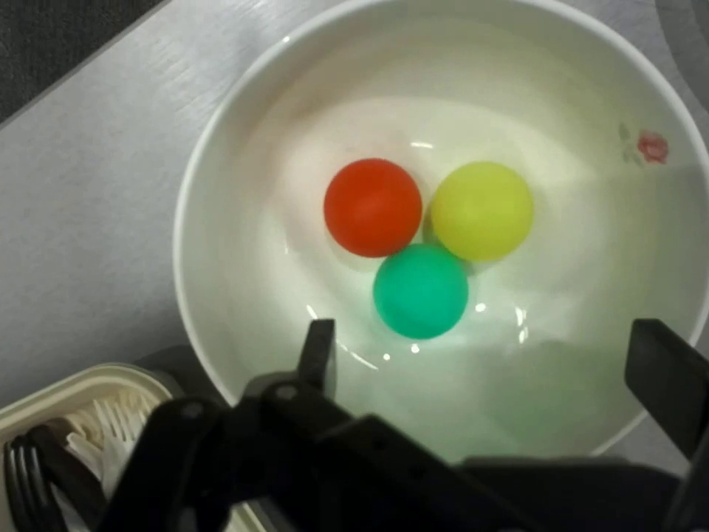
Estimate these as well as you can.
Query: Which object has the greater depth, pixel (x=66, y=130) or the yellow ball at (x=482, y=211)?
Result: pixel (x=66, y=130)
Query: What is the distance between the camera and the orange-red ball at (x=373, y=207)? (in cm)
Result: 20.9
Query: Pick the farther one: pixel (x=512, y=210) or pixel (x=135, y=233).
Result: pixel (x=135, y=233)
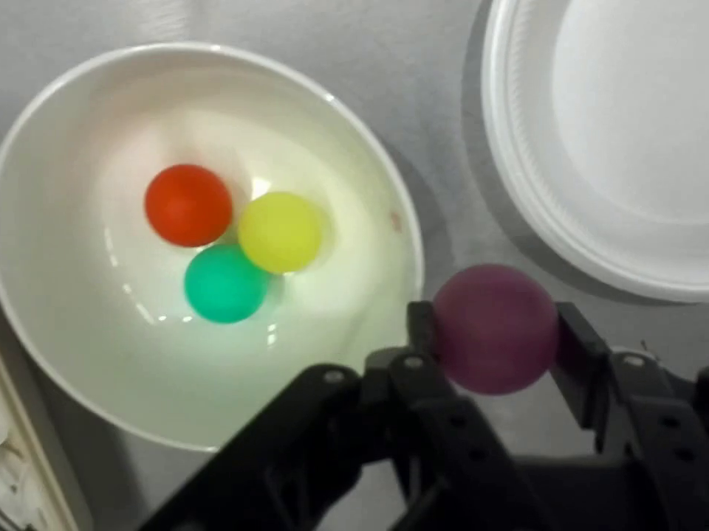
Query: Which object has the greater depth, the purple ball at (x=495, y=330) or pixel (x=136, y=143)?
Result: pixel (x=136, y=143)
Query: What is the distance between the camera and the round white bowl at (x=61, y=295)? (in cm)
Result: 25.9
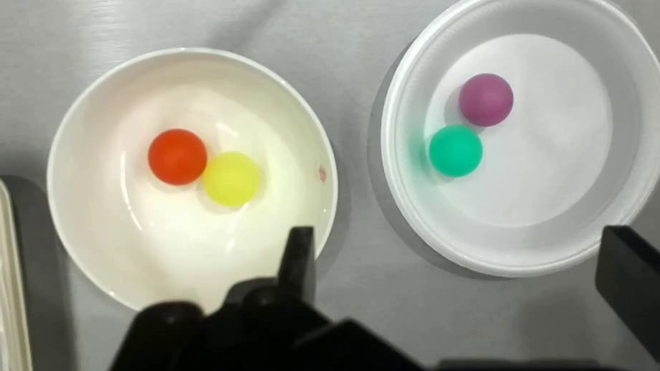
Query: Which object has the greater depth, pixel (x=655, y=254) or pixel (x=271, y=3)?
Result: pixel (x=271, y=3)
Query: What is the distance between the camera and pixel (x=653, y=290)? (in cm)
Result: 12.7
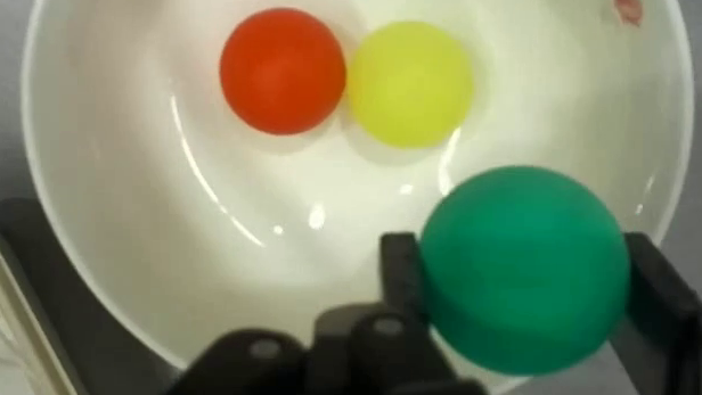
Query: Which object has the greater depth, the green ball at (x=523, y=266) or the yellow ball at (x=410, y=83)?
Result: yellow ball
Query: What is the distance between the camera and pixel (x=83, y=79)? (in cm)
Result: 24.4
